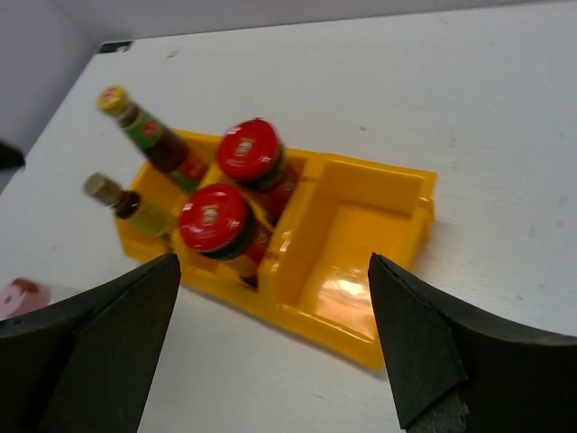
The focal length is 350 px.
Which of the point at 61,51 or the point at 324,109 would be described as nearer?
the point at 324,109

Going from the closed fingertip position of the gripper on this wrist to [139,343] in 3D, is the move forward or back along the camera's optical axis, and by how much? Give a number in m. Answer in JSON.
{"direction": "back", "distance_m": 0.040}

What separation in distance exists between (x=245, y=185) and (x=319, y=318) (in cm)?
14.4

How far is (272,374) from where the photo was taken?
1.210 ft

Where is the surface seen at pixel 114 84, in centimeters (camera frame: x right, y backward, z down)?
(-37.3, -75.0, -29.5)

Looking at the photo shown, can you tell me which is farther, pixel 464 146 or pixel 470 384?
pixel 464 146

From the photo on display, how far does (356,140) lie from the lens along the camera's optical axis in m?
0.463

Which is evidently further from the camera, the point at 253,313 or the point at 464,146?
the point at 464,146

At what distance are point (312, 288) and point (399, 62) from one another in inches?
13.45

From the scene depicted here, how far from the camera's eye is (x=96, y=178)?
369 mm

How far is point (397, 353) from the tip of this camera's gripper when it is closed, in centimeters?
6.1

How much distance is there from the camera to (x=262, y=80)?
22.94 inches

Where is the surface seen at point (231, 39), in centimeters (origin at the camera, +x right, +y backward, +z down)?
(-11.0, -66.9, -34.8)

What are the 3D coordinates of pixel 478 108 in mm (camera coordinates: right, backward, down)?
(228, -421, -136)

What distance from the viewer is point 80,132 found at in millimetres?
715

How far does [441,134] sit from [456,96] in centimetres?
6.2

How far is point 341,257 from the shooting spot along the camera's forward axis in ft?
1.302

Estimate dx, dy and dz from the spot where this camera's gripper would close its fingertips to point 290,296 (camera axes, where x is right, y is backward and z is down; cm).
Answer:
(0.8, -22.5, 6.2)

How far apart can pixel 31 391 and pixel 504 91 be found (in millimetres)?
505

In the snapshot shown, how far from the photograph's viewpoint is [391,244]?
0.383 m

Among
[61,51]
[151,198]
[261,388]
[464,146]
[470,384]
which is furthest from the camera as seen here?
[61,51]

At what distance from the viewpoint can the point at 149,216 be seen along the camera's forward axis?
418 millimetres

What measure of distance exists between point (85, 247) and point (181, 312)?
0.770ft

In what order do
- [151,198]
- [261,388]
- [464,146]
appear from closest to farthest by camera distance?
[261,388] < [464,146] < [151,198]

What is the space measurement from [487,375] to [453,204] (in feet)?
1.161

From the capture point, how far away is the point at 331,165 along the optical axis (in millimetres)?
371

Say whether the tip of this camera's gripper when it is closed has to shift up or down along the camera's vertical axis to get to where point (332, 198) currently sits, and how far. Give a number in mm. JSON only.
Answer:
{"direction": "up", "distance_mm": 43}
